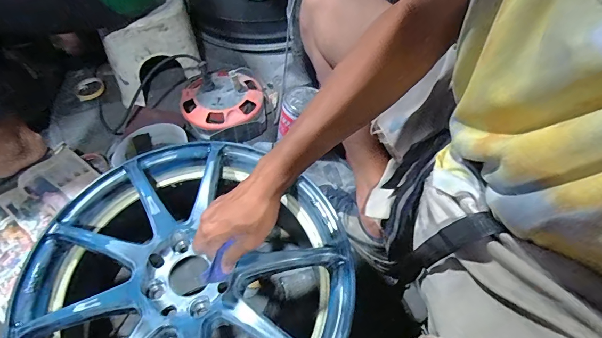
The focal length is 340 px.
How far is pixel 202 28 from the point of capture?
3.261ft

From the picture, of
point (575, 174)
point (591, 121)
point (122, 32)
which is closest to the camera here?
point (591, 121)

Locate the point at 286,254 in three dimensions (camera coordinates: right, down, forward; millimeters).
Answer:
(-21, 112, 453)

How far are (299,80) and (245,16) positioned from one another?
279mm

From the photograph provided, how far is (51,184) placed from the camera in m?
0.66

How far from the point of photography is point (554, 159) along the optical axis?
22.7 centimetres

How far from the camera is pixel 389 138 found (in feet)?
1.62

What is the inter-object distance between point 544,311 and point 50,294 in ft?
1.81

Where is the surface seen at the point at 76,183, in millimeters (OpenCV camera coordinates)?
(-470, 30, 676)

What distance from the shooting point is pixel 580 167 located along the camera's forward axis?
21.9cm

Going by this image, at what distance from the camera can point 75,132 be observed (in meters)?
0.80

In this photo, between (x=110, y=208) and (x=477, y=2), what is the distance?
54.3cm

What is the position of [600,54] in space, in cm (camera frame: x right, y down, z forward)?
(15.1, -5.9, 19.0)

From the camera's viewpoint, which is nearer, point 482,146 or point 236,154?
point 482,146

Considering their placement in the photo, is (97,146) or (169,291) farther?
(97,146)

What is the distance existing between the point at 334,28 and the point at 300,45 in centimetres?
31.6

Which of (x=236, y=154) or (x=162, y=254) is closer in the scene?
(x=162, y=254)

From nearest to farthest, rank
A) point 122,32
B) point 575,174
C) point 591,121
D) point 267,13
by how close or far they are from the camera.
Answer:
point 591,121 → point 575,174 → point 122,32 → point 267,13

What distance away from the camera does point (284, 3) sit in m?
0.97

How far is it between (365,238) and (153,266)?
35.9cm

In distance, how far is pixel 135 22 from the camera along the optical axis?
73.2 centimetres

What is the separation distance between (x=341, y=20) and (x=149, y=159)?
0.38 m

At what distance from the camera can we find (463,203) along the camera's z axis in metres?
0.35
